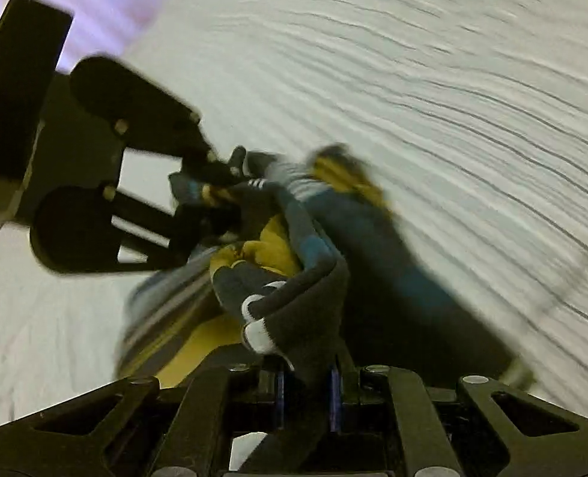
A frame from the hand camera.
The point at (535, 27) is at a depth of 0.28 m.
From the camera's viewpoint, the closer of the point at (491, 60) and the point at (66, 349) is the point at (491, 60).
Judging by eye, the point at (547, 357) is 0.18 m from the camera.
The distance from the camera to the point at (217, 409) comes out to 0.08 m.
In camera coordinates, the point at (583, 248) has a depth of 0.19 m.
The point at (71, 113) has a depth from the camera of 0.19 m.
